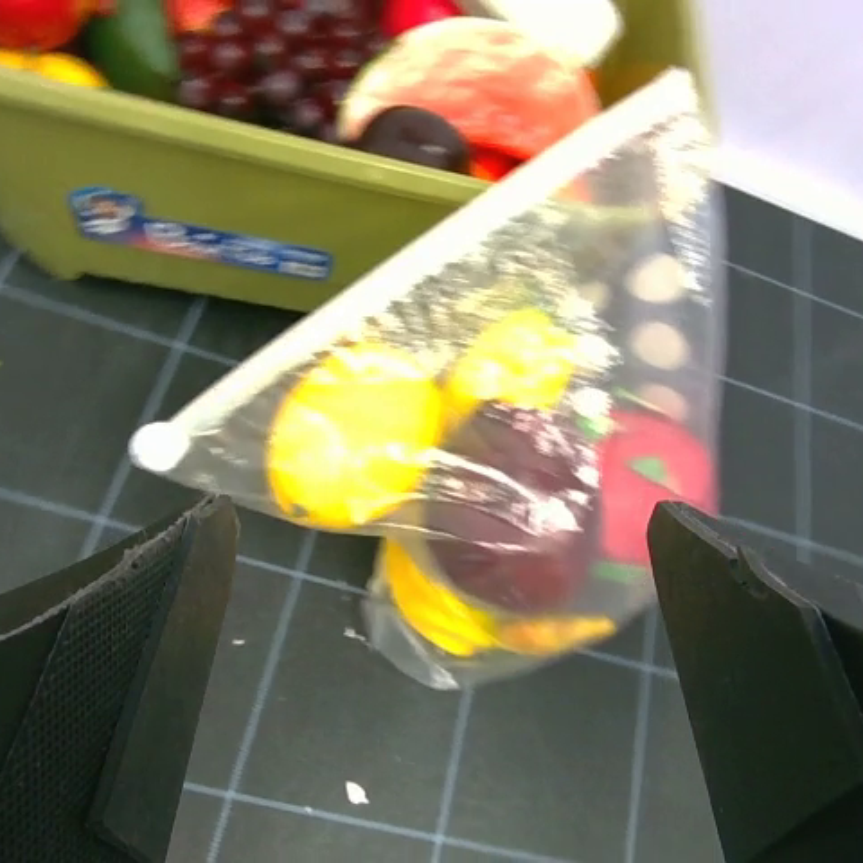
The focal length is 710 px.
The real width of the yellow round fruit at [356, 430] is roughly 0.062 m.
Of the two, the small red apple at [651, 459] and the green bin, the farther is the small red apple.
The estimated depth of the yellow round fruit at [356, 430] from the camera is 0.276 m.
